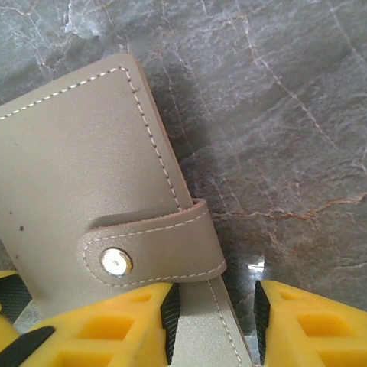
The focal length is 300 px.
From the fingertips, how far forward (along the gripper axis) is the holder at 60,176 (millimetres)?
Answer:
Estimated 11 mm.
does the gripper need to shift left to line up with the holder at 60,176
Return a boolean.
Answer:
true
